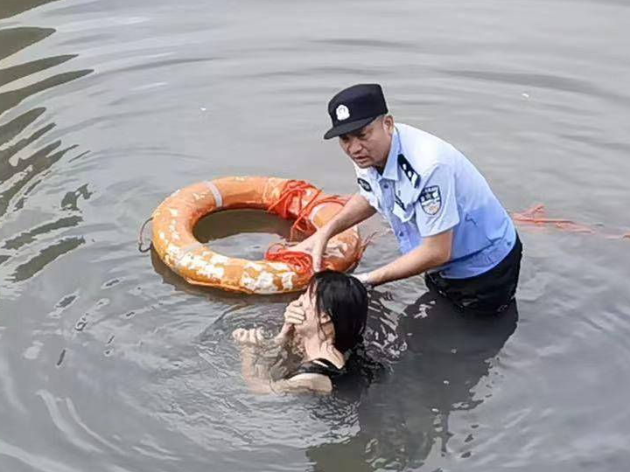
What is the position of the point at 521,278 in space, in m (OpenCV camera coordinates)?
(1.24, 0.26, 8.51)

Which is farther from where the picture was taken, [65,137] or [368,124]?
[65,137]

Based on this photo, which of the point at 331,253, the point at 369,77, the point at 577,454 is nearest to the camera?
the point at 577,454

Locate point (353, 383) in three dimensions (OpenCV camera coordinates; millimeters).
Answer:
(202, 784, 7505)

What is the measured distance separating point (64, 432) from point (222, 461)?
0.84 metres

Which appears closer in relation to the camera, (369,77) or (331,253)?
(331,253)

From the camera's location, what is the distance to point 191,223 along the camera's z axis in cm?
878

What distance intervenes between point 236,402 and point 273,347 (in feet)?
1.42

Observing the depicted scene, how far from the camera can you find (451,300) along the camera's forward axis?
822 cm

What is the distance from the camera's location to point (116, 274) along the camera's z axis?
8522mm

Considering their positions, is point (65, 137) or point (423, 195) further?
point (65, 137)

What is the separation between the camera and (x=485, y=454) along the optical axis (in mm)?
7009

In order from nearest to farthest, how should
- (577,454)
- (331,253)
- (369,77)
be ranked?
(577,454), (331,253), (369,77)

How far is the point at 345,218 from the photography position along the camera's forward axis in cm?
815

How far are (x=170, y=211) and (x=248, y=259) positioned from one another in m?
0.60

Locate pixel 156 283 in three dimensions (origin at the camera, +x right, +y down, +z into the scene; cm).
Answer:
(-95, 29, 845)

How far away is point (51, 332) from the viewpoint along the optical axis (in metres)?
7.86

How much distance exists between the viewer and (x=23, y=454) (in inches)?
272

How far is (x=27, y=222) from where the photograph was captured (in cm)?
891

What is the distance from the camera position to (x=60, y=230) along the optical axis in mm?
8879

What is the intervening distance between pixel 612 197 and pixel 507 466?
115 inches

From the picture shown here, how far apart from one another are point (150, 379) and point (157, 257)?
1.36 metres

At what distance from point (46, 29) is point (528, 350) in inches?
220
